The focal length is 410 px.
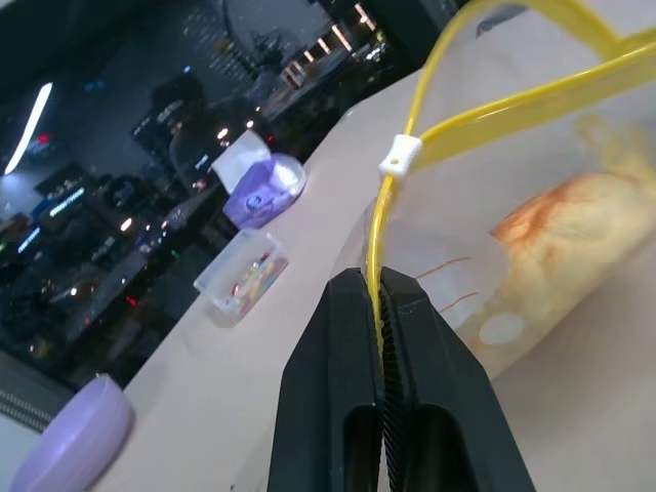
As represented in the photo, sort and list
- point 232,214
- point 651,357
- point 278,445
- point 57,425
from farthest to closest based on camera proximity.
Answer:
point 232,214 > point 57,425 > point 651,357 > point 278,445

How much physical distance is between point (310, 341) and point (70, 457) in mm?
454

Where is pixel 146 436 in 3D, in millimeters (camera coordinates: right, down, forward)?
(-175, 183, 390)

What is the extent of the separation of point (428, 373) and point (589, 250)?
10.7 centimetres

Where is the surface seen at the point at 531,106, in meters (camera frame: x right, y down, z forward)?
(0.055, -0.038, 0.107)

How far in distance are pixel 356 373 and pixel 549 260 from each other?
4.28 inches

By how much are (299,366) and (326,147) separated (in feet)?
2.471

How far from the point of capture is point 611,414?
5.49 inches

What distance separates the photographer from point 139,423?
41.9cm

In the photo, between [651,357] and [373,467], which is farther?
[651,357]

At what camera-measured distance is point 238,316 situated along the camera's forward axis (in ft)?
1.452

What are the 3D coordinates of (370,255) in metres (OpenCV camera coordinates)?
(0.010, 0.001, 0.088)

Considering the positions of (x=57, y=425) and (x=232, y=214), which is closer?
(x=57, y=425)

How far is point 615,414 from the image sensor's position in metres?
0.139

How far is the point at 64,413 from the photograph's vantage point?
45.2 centimetres

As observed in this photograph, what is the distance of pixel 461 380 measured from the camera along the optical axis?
0.063 m

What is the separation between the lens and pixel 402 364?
0.066 metres

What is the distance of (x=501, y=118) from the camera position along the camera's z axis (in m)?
0.107

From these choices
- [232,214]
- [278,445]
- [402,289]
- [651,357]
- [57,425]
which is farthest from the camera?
[232,214]

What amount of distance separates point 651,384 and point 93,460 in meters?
0.471

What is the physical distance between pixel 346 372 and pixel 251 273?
43.0 cm

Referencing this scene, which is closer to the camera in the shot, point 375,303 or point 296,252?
point 375,303

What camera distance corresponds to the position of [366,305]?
76 millimetres
